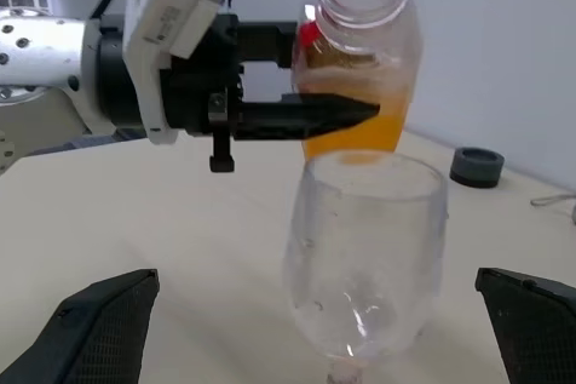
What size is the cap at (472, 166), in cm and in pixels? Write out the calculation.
True size ≈ 6.5 cm
Endpoints: (452, 162), (500, 173)
Apparent size = √((500 - 452)² + (173 - 162)²) = 49 px
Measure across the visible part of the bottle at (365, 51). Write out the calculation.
True size ≈ 6.7 cm
Endpoints: (292, 58), (421, 46)
Apparent size = √((421 - 292)² + (58 - 46)²) = 130 px
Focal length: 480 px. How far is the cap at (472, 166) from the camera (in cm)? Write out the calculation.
Depth = focal length · true size / apparent size = 480 · 6.5 / 49 = 63.7 cm
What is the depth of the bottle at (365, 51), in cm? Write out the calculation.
Depth = focal length · true size / apparent size = 480 · 6.7 / 130 = 24.7 cm
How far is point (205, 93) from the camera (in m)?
0.24
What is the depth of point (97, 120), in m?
0.26
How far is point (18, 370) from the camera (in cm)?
6.5
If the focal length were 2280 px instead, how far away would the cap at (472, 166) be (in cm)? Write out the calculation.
Depth = focal length · true size / apparent size = 2280 · 6.5 / 49 = 302.4 cm
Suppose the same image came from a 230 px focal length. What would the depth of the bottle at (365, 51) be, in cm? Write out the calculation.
Depth = focal length · true size / apparent size = 230 · 6.7 / 130 = 11.9 cm
